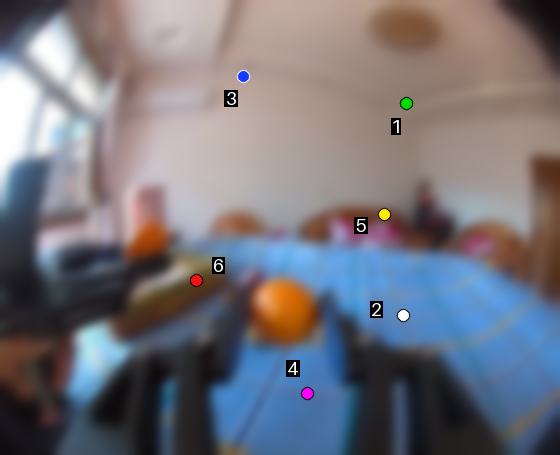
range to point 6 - 0.3 m.
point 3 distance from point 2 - 3.3 m.
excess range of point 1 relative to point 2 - 2.5 m.
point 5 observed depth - 3.2 m.
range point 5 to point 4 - 3.5 m.
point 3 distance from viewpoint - 2.3 m.
